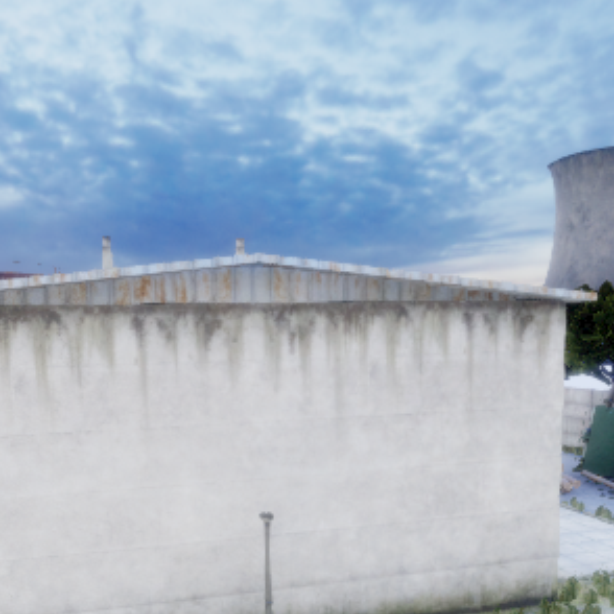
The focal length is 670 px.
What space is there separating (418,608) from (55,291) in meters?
11.6

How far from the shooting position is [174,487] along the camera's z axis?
14366 mm

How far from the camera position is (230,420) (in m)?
14.9

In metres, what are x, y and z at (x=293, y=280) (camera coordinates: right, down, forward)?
(-0.36, -0.49, 15.53)

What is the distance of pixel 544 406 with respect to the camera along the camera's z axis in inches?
690

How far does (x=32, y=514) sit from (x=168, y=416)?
141 inches

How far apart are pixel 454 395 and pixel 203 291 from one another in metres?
6.70

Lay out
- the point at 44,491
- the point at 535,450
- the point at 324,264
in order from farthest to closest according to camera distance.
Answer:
the point at 535,450, the point at 324,264, the point at 44,491

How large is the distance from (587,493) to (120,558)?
23.1 meters

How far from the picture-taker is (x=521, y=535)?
17159 mm

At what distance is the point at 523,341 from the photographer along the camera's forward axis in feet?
57.1

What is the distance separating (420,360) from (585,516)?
14.3 meters

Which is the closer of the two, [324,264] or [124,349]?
[124,349]

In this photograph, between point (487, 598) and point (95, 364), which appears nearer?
point (95, 364)

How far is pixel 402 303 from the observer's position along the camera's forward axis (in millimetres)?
16375

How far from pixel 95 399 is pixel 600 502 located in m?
23.0

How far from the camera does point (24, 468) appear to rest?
13.4m

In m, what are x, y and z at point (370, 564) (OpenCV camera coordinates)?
(1.55, 6.37, 15.78)

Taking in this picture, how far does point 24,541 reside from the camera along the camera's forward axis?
1327 cm

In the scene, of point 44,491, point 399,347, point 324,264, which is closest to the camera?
point 44,491

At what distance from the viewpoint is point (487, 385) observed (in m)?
17.0

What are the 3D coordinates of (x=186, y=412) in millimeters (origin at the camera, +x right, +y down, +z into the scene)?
(-2708, 2402, 14567)
